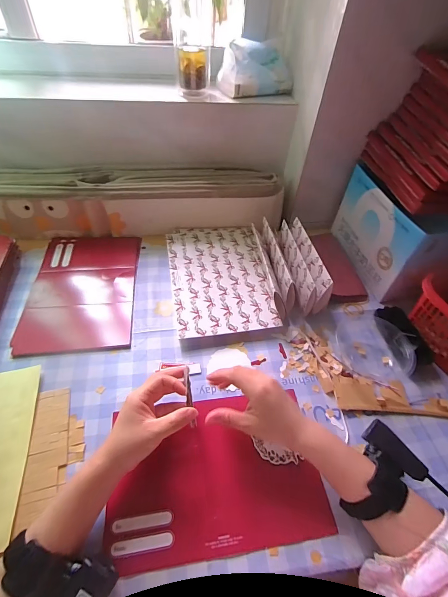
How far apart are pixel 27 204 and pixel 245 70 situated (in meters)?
0.47

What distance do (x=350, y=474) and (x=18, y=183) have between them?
27.53 inches

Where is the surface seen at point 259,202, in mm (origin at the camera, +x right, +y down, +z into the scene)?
(74, -203, 652)

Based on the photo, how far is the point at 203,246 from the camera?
627 millimetres

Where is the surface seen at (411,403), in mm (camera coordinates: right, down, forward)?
(277, 155, 455)

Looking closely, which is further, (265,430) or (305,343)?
(305,343)

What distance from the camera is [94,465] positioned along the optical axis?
0.32 meters

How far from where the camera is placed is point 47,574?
27.2 cm

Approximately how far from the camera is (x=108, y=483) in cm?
31.9

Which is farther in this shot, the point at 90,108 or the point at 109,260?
the point at 90,108

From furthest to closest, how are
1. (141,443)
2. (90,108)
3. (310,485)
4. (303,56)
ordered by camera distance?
(90,108)
(303,56)
(310,485)
(141,443)

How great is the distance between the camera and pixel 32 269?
0.60 metres

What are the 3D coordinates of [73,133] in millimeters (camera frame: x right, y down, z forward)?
(-356, -389, 724)

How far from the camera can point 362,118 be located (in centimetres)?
57.2

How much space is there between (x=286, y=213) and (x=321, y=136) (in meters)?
0.18

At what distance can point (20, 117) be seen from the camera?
633mm

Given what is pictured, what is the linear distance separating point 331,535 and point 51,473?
0.34 metres

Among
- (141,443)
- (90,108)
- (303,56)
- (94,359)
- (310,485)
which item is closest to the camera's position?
(141,443)

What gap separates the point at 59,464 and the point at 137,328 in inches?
8.39

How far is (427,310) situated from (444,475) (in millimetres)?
228

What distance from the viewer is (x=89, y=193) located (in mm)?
569

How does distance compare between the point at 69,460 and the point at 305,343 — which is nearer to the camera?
the point at 69,460

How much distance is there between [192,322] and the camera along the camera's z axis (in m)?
0.51
